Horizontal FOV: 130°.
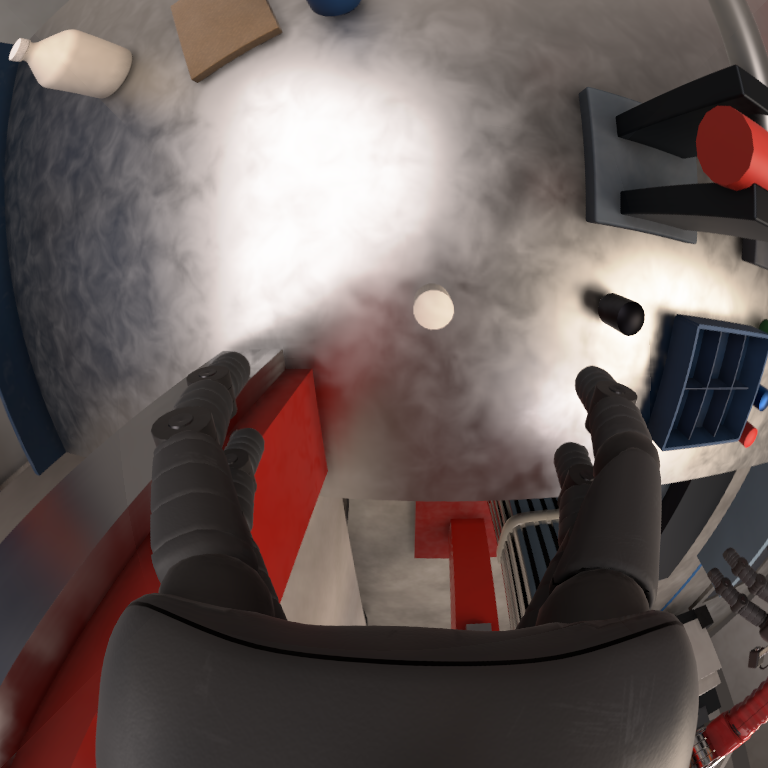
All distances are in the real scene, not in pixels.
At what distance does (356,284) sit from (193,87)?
39.6 centimetres

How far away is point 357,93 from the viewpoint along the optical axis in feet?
0.990

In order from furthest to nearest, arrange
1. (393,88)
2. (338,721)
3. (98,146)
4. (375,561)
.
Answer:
(375,561) → (98,146) → (393,88) → (338,721)

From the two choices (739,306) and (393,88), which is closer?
(393,88)

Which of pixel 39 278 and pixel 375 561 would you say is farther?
pixel 375 561

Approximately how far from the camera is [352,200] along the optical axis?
1.190 ft

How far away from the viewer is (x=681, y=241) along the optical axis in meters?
0.310

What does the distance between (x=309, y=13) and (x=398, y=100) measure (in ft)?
0.655

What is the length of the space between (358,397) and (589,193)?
40.9cm

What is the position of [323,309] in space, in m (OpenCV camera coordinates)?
(-0.078, -0.096, 0.424)

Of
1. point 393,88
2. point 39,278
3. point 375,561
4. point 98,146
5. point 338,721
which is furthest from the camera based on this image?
point 375,561

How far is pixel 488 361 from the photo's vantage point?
1.415 ft

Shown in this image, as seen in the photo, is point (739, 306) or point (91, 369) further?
point (91, 369)

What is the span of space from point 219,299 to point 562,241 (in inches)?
18.21

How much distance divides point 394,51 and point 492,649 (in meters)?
0.497

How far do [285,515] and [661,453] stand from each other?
24.62 inches

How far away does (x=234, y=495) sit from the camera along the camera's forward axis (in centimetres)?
6.3

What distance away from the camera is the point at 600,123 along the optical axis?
0.841 ft

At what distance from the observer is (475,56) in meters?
0.263

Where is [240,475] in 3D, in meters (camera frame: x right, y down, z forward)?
(-0.053, 0.034, 0.115)

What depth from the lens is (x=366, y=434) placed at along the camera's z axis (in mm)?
498

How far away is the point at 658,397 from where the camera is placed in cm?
41.6

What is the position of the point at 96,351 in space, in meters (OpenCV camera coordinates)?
(-0.561, -0.063, 0.493)
